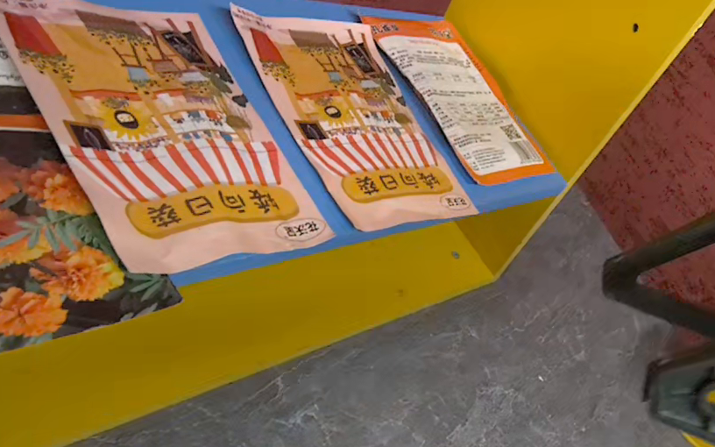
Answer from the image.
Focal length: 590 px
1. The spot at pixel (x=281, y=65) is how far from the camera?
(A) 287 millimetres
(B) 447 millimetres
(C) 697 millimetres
(B) 447 millimetres
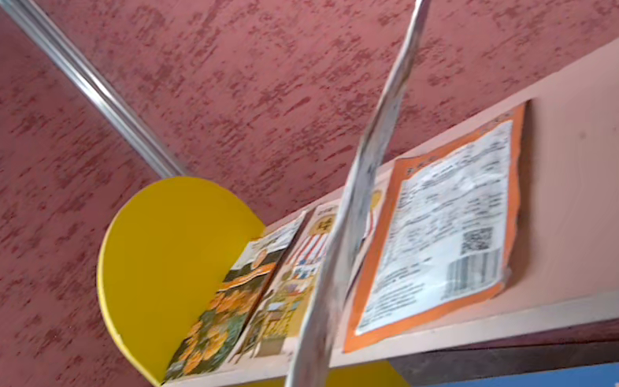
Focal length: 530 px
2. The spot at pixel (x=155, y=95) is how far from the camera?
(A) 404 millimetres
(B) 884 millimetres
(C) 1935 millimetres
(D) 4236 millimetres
(B) 884 millimetres
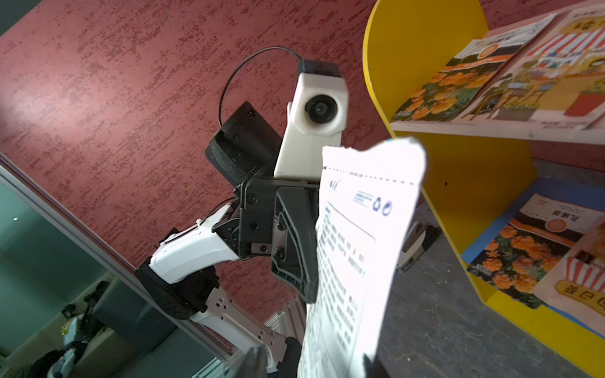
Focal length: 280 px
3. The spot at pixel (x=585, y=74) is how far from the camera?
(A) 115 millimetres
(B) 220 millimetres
(B) 220 millimetres
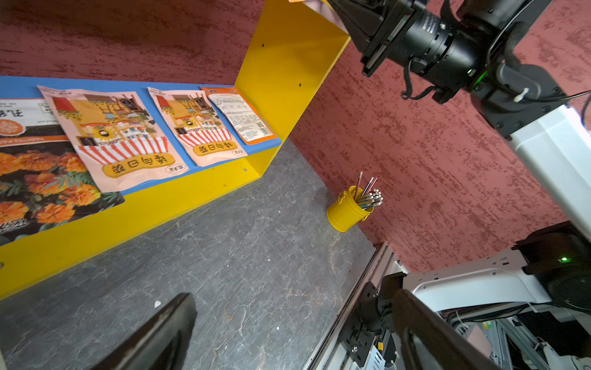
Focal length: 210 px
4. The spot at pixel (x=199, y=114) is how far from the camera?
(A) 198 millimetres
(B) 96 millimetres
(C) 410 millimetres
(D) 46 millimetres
(C) 410 millimetres
